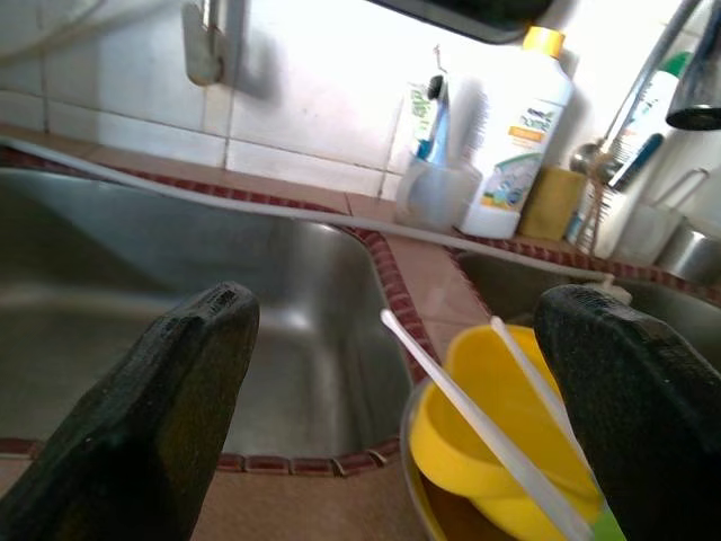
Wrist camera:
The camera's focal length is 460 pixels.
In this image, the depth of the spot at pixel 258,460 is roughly 19.6 cm.
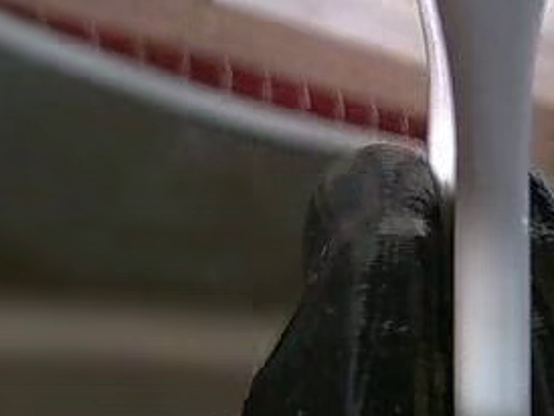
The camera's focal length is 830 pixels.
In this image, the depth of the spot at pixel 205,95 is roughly 33.8 cm.
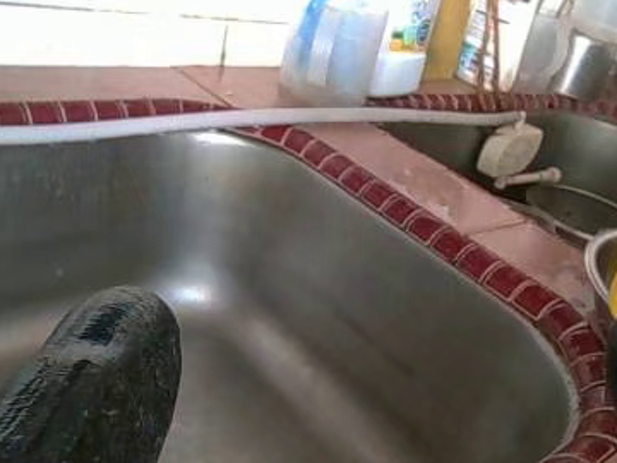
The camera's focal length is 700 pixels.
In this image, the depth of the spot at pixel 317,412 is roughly 44.2 cm.
